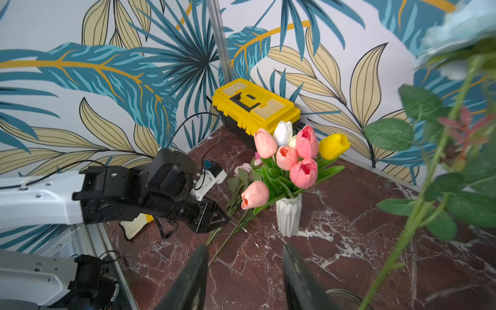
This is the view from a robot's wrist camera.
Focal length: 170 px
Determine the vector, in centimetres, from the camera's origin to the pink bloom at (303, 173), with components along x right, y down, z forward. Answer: 8.0, 2.6, 23.0
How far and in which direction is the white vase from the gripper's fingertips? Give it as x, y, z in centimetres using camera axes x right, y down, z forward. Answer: 9.6, 5.7, 28.1
